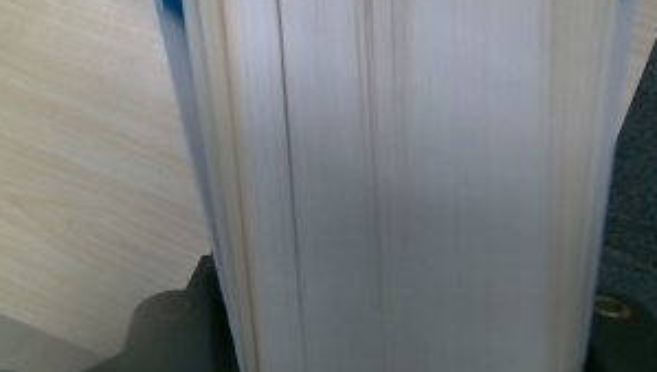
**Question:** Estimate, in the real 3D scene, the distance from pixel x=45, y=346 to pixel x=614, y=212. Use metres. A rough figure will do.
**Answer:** It comes to 0.99 metres.

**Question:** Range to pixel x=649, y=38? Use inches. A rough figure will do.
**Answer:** Looks like 12 inches.

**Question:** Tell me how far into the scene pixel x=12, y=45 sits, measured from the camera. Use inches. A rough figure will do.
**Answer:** The depth is 12 inches.

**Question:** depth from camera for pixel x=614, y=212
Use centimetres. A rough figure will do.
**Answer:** Approximately 96 centimetres.

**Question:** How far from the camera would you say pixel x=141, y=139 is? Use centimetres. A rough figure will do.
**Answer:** About 30 centimetres from the camera.

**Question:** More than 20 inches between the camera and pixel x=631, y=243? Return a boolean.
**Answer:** true

